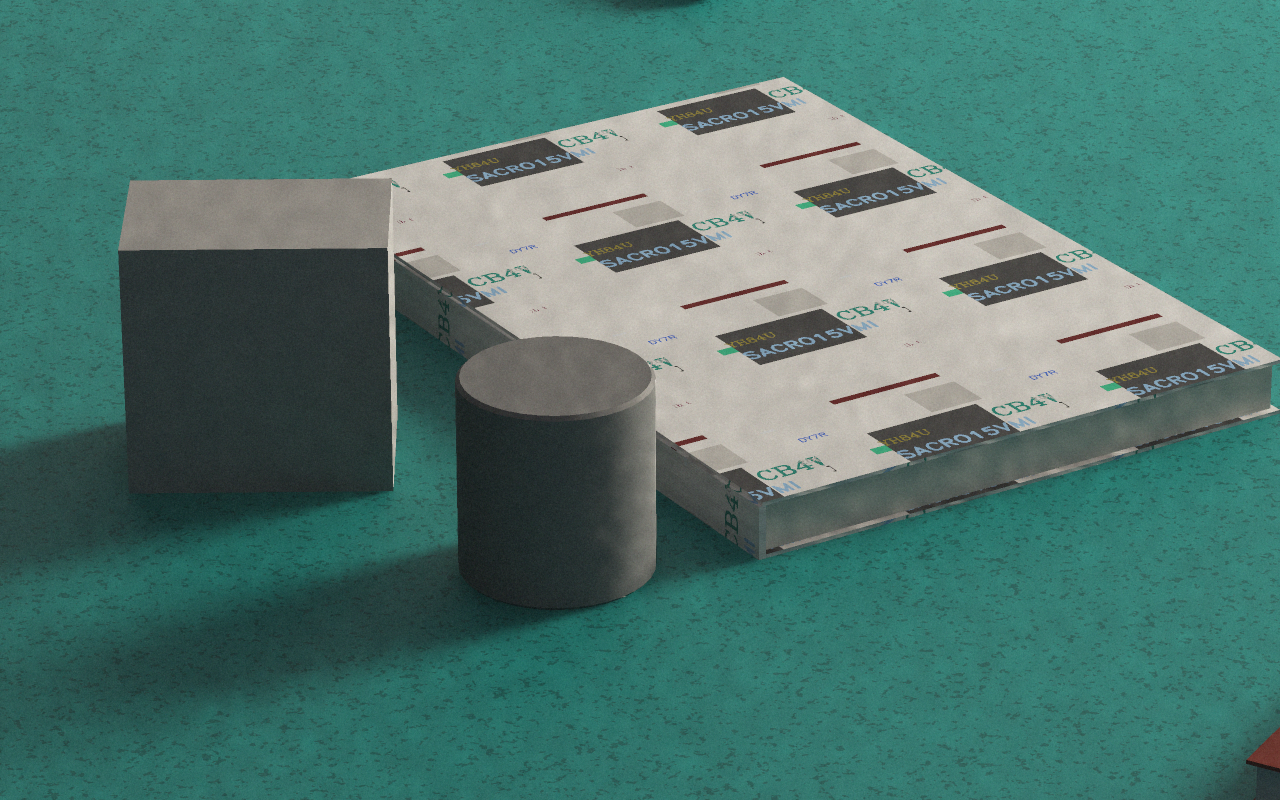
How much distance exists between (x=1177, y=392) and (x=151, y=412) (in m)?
0.25

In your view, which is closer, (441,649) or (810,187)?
(441,649)

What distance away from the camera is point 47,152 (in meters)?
1.58

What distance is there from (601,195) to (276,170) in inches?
4.18

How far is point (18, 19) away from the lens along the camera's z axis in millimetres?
1672

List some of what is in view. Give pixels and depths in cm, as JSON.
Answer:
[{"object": "cylinder", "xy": [556, 472], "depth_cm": 130.5}, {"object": "book", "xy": [812, 311], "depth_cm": 144.0}]

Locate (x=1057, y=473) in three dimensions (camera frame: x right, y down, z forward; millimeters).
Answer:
(102, 18, 1386)

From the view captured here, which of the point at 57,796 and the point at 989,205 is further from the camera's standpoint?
the point at 989,205

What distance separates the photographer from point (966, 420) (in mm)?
1380

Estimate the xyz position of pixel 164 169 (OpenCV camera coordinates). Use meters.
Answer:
(-0.131, -0.064, 1.567)

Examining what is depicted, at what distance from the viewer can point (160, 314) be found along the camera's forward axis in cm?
135.9

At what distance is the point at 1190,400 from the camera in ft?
4.61

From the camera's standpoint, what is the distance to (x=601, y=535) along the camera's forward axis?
4.314 feet

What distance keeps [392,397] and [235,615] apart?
0.282ft

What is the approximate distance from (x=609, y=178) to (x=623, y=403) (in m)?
0.22

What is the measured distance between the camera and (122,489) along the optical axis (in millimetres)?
1381

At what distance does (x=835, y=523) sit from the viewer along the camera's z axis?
4.449 feet
